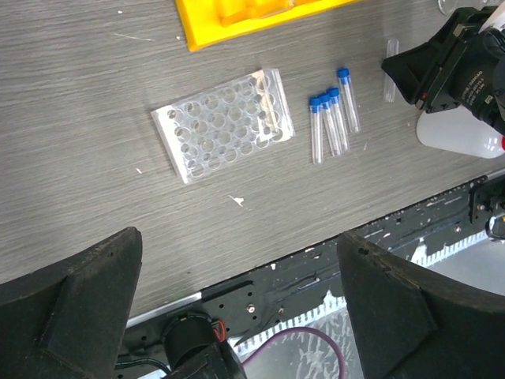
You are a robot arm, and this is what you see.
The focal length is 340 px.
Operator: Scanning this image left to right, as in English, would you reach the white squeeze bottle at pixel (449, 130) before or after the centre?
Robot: after
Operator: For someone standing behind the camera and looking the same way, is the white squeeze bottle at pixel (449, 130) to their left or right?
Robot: right
